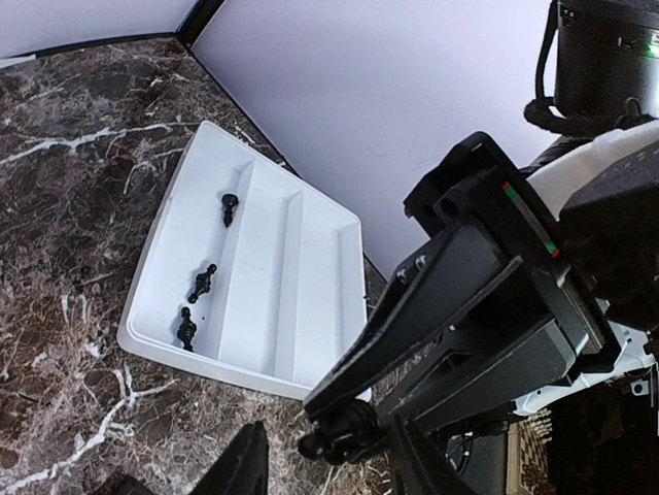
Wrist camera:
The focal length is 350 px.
Looking at this photo, what's the depth of the surface at (x=247, y=410)? In centimeters, please.
30.6
Does the surface at (x=465, y=409) or the surface at (x=428, y=136) sit farther from the camera?
surface at (x=428, y=136)
Could you work out the distance between the surface at (x=229, y=318) and the surface at (x=518, y=274)? In centimeters, please.
28.9
Tell me the distance between the surface at (x=288, y=397) and the surface at (x=342, y=453). In centimeters, please.
26.4
